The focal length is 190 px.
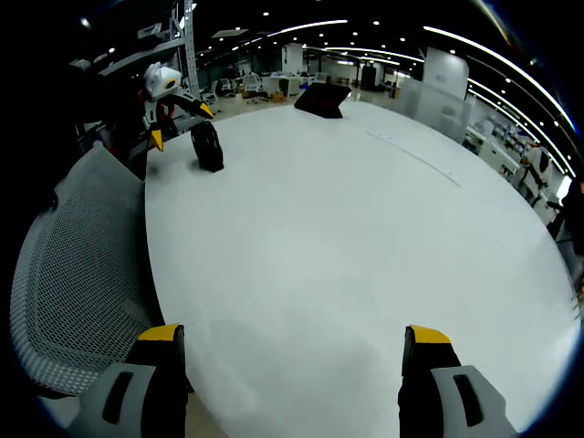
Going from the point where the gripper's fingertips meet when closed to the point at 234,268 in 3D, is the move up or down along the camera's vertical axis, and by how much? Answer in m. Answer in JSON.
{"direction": "up", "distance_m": 0.024}

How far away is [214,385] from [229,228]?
17.6 cm

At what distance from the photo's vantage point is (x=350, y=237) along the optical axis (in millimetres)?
220

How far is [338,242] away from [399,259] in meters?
0.075

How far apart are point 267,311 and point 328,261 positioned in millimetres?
81

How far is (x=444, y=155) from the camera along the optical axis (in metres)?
0.416

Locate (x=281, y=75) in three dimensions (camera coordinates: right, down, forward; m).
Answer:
(-0.299, -3.683, 3.427)

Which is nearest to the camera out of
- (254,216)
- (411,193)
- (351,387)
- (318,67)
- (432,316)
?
(351,387)

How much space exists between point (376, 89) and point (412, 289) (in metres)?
6.133

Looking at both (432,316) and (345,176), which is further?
(345,176)

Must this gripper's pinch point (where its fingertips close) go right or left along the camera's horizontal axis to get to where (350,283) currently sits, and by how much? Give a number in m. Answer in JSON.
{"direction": "right", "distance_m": 0.052}

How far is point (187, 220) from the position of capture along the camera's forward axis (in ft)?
0.786

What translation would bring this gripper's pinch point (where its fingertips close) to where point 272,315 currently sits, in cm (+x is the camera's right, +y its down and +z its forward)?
(-2.4, 1.3, 3.7)

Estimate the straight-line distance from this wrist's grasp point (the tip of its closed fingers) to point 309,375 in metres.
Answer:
0.056

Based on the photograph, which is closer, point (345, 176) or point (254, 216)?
point (254, 216)

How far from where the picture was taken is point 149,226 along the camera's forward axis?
0.234m

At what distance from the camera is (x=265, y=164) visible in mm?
325

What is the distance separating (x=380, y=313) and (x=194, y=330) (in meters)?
0.177

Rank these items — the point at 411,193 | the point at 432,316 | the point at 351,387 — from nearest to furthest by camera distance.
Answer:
the point at 351,387 → the point at 432,316 → the point at 411,193

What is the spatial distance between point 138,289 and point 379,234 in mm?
310

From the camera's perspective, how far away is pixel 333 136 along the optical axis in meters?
0.415

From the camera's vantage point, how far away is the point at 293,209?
249mm

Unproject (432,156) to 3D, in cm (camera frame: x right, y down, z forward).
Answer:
(37.5, -20.5, 39.5)

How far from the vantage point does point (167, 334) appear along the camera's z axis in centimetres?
7.9

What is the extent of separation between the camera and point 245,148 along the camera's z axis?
375mm

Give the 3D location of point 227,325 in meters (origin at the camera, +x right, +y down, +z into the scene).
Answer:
(-0.060, 0.084, 0.154)

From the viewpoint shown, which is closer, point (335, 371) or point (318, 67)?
point (335, 371)
